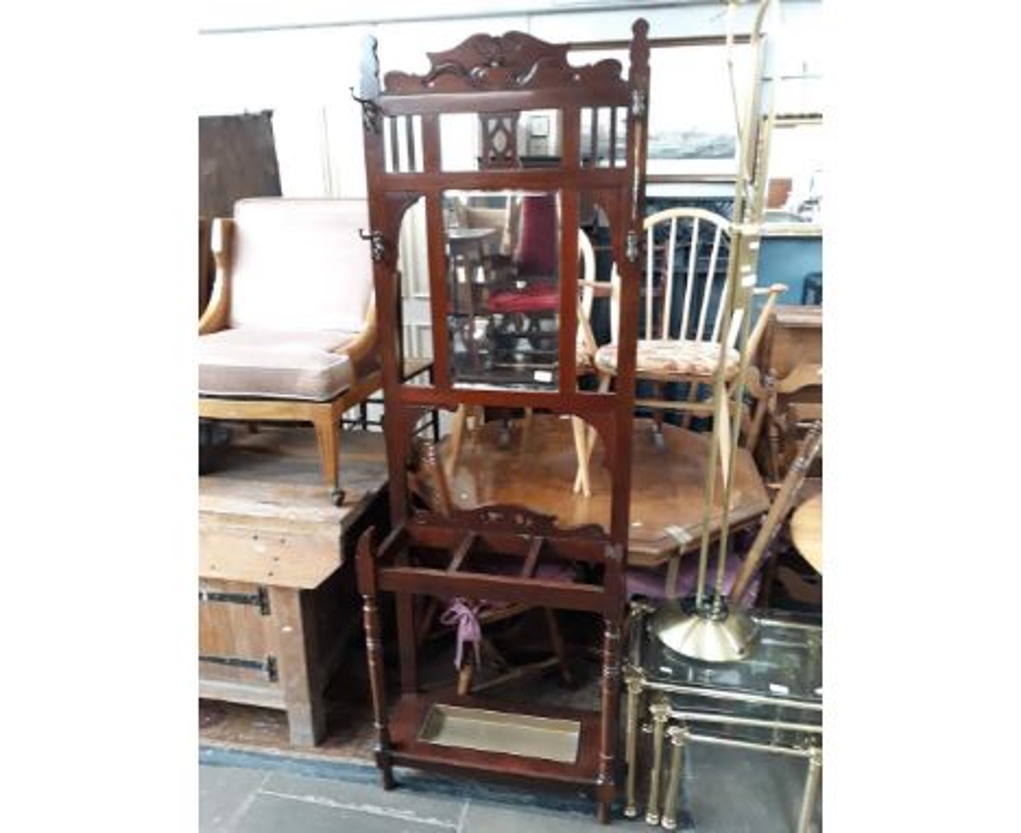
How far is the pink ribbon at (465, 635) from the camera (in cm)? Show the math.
Edge pixels: (458, 598), (476, 666)
Physical size ≈ 16.9 cm
Size in pixels = √((476 - 458)² + (666 - 598)²) = 70 px
Focal length ≈ 660 px
Distance = focal length · physical size / size in pixels = 660 · 16.9 / 70 = 159.3 cm
